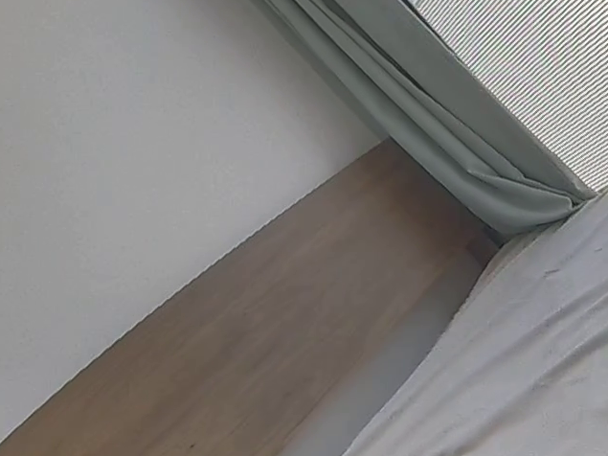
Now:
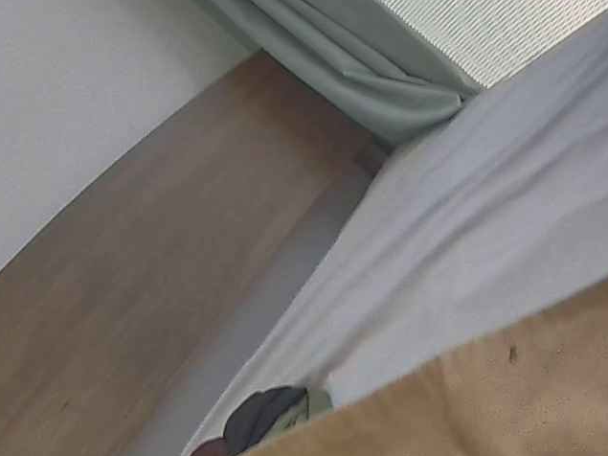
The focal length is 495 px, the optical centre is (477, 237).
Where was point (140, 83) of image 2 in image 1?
[281, 161]
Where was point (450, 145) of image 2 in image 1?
[565, 250]
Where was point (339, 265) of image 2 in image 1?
[459, 351]
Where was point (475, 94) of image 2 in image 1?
[586, 199]
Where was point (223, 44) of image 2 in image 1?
[357, 131]
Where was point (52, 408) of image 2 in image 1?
[180, 448]
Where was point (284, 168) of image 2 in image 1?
[405, 250]
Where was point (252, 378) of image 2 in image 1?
[373, 445]
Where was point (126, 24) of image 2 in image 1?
[270, 104]
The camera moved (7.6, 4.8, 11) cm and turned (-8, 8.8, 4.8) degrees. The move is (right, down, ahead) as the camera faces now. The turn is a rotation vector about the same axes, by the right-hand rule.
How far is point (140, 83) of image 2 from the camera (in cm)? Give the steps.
Same point in image 1: (281, 161)
Lens distortion: too large to triangulate
Depth by eye ≈ 100.6 cm
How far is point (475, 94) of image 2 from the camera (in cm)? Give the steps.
Same point in image 1: (586, 199)
Lens distortion: small
Corrected for the turn = (586, 199) rotated by (8, -8.8, -4.8) degrees = (503, 124)
Shift in y = 124 - 94 = 30 px
Pixels from centre = 124 - 237 = -113 px
Depth = (focal length * move down - pixels from centre * move ahead) / shift = (495 * 4.8 - (-113) * 11) / 30 = (2376 - (-1243)) / 30 = 3619 / 30 = 120.6 cm
